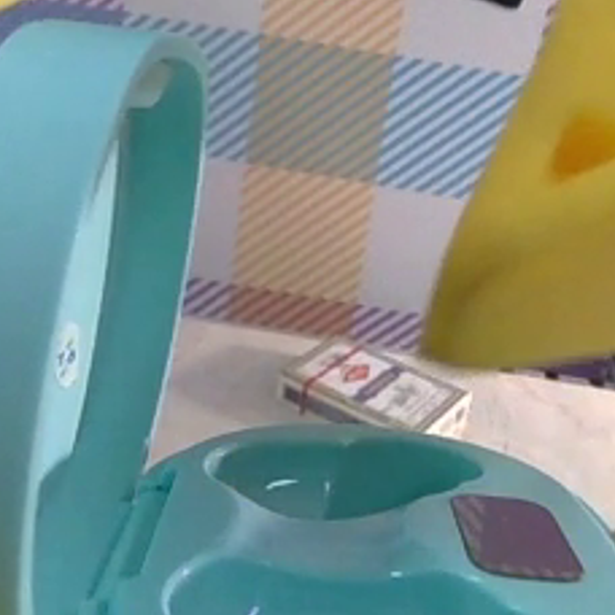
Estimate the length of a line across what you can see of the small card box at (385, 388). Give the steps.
Physical size ≈ 9.9 cm
Endpoints: (285, 374), (467, 401)
Size in pixels = √((467 − 285)² + (401 − 374)²) = 184 px
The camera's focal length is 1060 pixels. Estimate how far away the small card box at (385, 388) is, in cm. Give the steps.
Depth = focal length × physical size ÷ size in pixels = 1060 × 9.9 ÷ 184 = 57.0 cm
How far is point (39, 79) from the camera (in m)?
0.067
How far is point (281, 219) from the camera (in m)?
0.716
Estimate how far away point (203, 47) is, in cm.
67.9
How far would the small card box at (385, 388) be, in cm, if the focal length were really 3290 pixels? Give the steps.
Depth = focal length × physical size ÷ size in pixels = 3290 × 9.9 ÷ 184 = 177.0 cm
